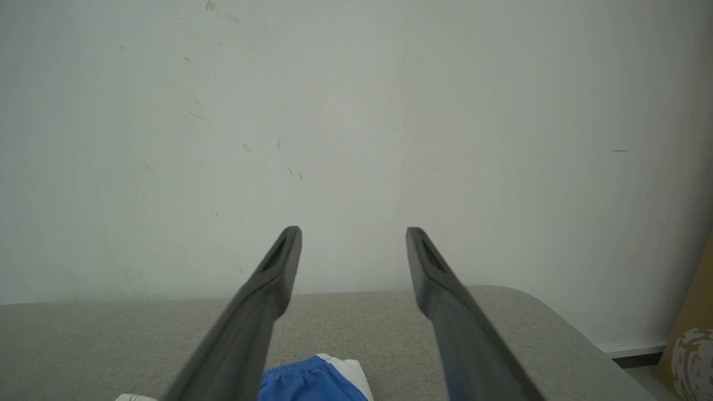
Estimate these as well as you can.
- I'm wondering how far point (111, 252) is from point (135, 79). Answer in mm. No need to be exact. Number only.
= 371
- Tell me the distance from the viewpoint to point (122, 267). Answer in mm. No need to be exact. Number only.
= 595
- From where the camera is, is point (126, 236) the more distant one compared to point (457, 46)?
= yes
- What's the range from the camera to point (111, 252) in mm? No need to be exact. Number only.
= 582
